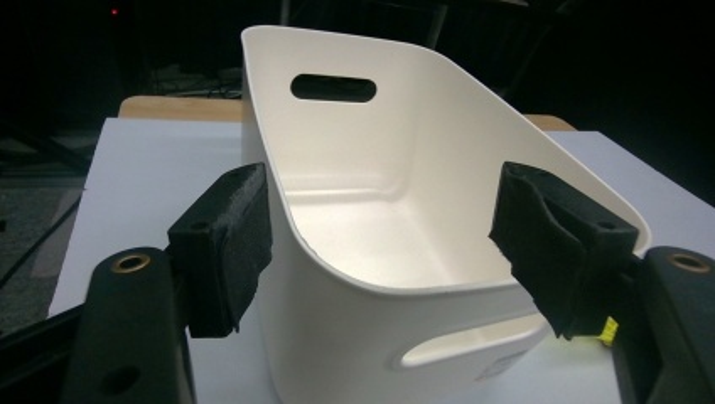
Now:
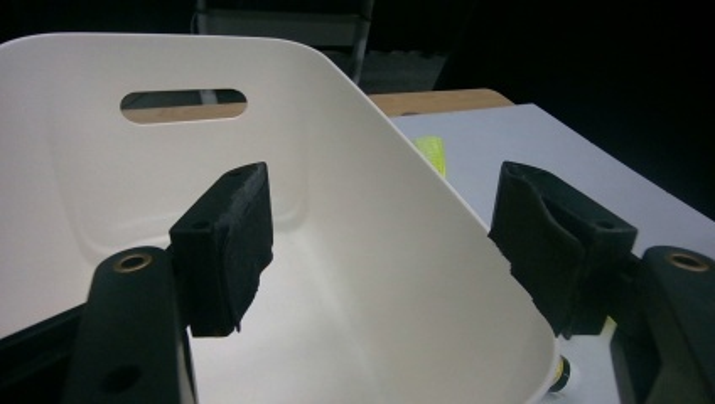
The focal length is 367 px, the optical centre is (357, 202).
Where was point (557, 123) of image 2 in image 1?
[620, 150]
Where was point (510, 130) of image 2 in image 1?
[574, 150]
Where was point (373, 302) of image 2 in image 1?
[472, 253]
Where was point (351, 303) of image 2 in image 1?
[448, 258]
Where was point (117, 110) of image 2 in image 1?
[288, 85]
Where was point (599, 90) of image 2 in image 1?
[661, 127]
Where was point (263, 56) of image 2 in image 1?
[398, 55]
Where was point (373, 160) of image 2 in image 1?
[488, 136]
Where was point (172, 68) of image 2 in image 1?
[334, 57]
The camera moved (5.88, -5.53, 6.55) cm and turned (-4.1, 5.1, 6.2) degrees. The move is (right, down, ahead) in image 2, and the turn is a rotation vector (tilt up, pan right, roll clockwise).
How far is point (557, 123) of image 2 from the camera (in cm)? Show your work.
Match in image 1: (620, 150)
Lens distortion: small
Without the rotation = (620, 150) rotated by (4.1, -5.1, -6.2) degrees = (569, 101)
Parallax in y = 101 - 123 = -22 px
Pixels from centre = 101 - 202 = -101 px
Depth = (focal length · move down - pixels from centre · move ahead) / parallax = (367 · (-5.53) - (-101) · 6.55) / (-22) = (-2029.51 - (-661.55)) / (-22) = -1367.96 / (-22) = 62.2 cm
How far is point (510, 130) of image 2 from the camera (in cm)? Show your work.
Match in image 1: (574, 150)
Lens distortion: small
Without the rotation = (574, 150) rotated by (4.1, -5.1, -6.2) degrees = (527, 105)
Parallax in y = 105 - 130 = -25 px
Pixels from centre = 105 - 202 = -97 px
Depth = (focal length · move down - pixels from centre · move ahead) / parallax = (367 · (-5.53) - (-97) · 6.55) / (-25) = (-2029.51 - (-635.35)) / (-25) = -1394.16 / (-25) = 55.8 cm
